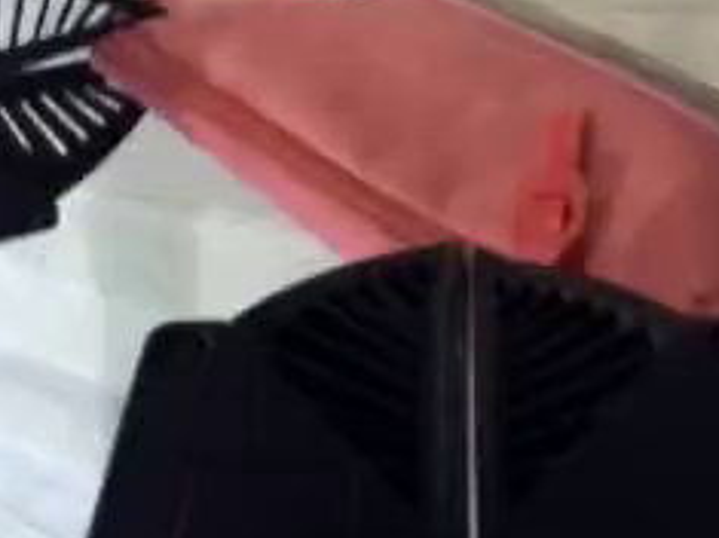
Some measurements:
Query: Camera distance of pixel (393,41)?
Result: 0.309 meters
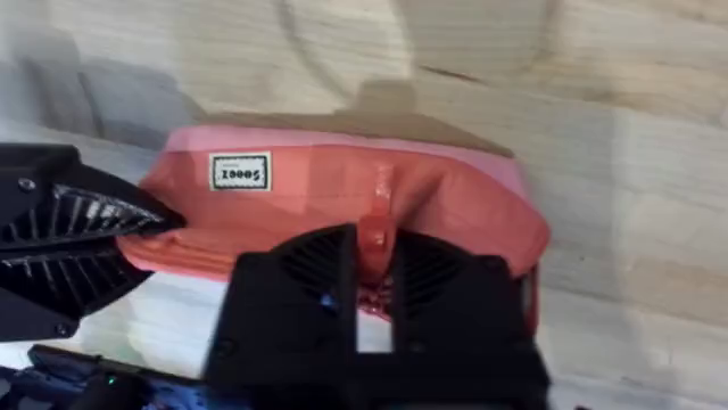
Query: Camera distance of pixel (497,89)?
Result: 0.216 meters
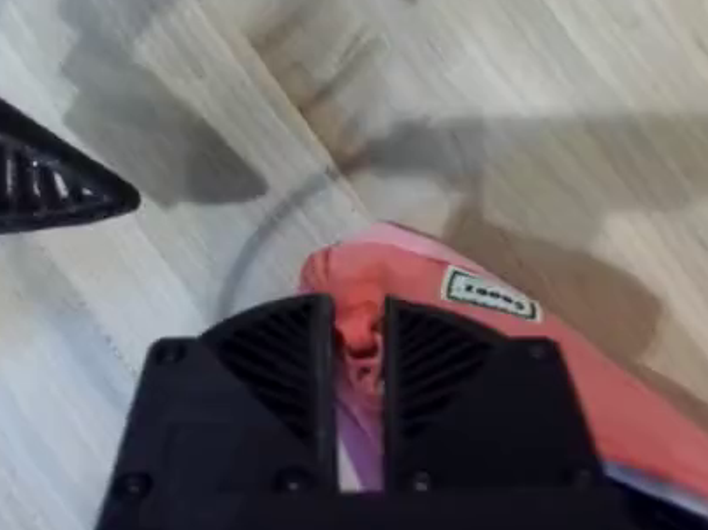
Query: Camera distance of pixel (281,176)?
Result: 0.280 meters
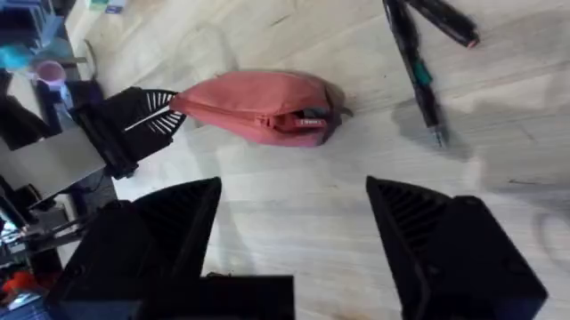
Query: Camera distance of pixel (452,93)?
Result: 0.280 meters
